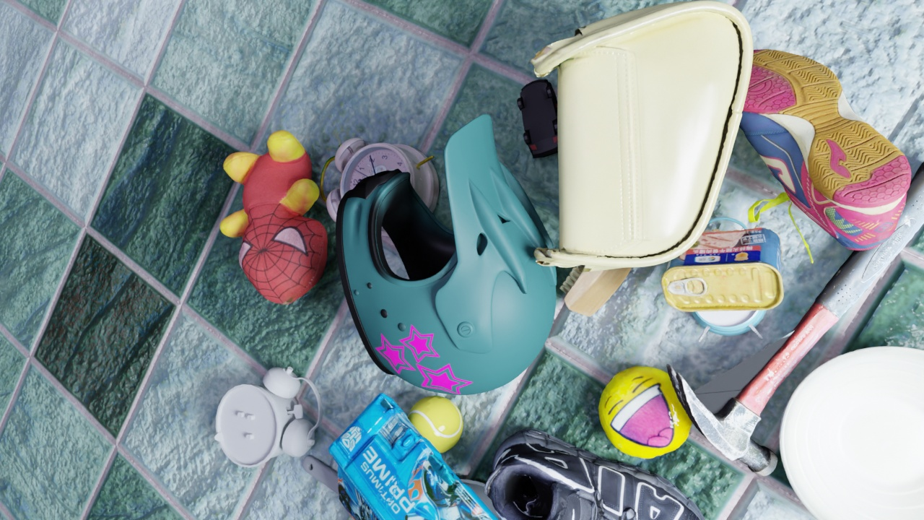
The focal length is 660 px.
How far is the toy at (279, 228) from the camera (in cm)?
85.3
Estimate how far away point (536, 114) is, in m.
0.728
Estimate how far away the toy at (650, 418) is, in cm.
67.9
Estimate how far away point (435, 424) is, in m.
0.731
